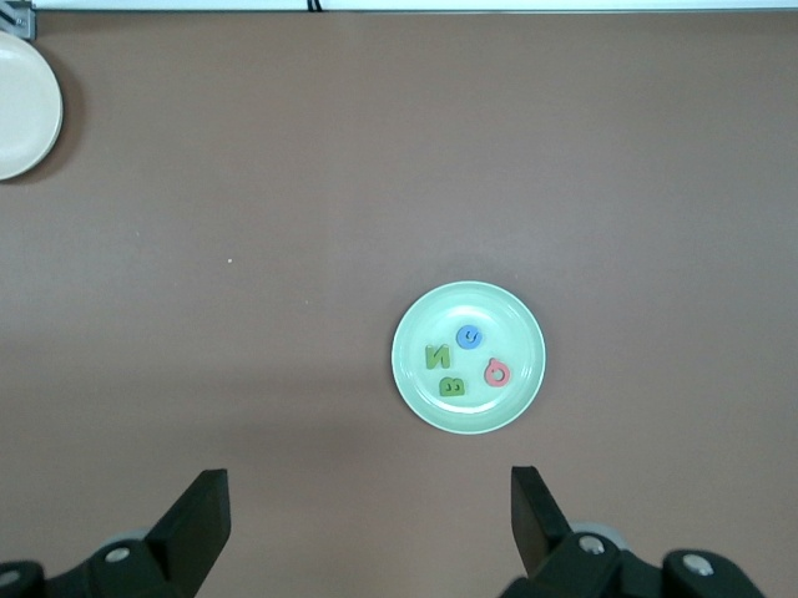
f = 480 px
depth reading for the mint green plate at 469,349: 644 mm.
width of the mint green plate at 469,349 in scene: 199 mm.
